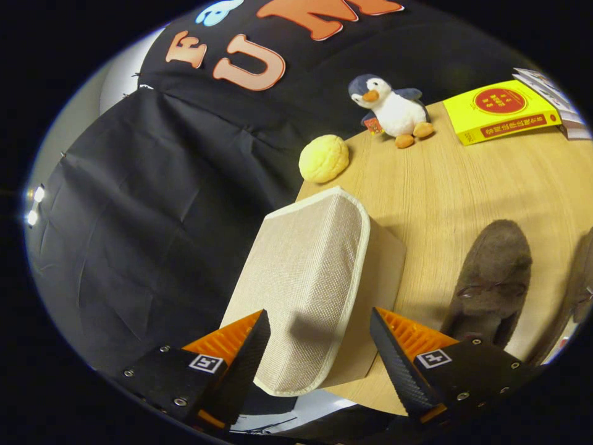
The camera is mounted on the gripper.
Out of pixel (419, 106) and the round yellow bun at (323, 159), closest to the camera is pixel (419, 106).
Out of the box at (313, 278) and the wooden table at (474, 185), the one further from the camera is the wooden table.
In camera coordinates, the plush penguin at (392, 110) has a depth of 35 cm.
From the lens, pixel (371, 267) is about 22 cm away.
